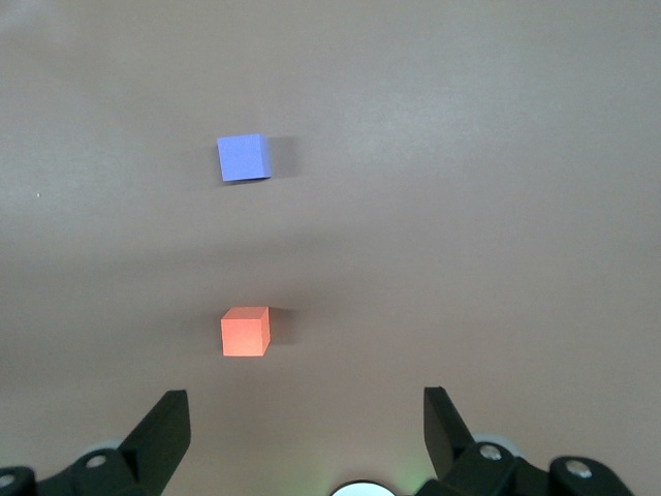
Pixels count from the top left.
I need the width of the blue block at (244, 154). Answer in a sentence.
The true width of the blue block at (244, 154) is 6.9cm.

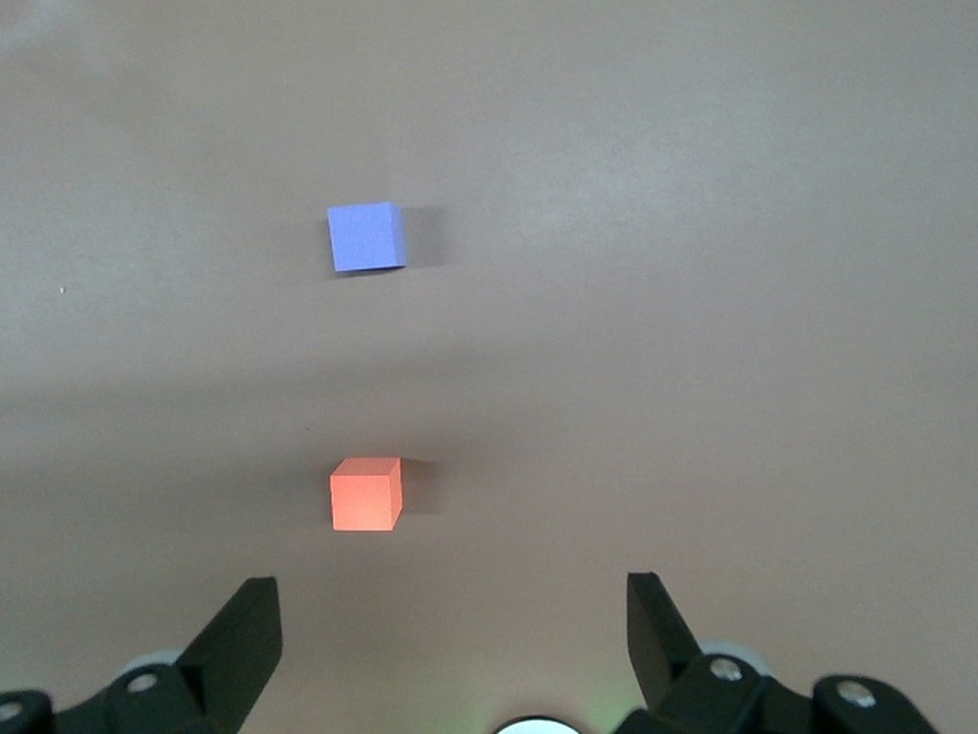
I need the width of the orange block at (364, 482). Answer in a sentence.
The true width of the orange block at (364, 482) is 7.2cm.

